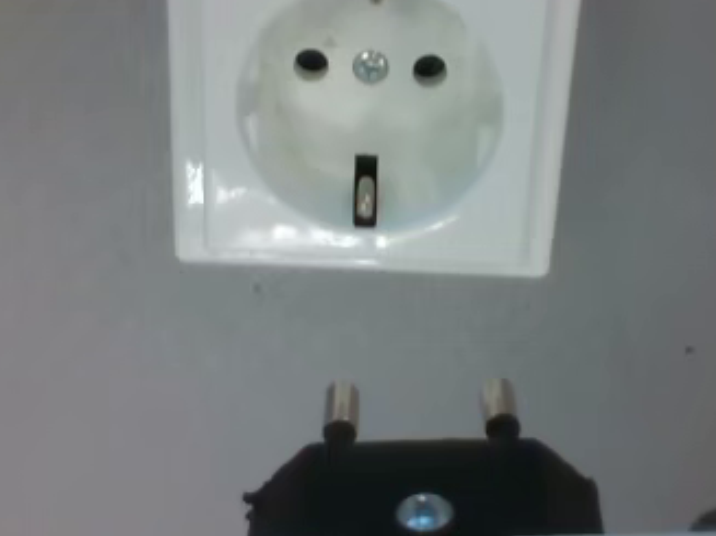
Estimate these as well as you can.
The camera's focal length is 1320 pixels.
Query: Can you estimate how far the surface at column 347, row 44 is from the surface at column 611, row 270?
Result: ~3.4 inches.
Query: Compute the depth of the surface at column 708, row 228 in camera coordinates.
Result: ~10.3 inches.
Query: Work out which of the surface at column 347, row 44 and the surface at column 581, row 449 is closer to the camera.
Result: The surface at column 347, row 44.
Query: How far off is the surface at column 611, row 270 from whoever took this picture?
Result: ~10.5 inches.
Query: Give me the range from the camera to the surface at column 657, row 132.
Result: ~9.9 inches.
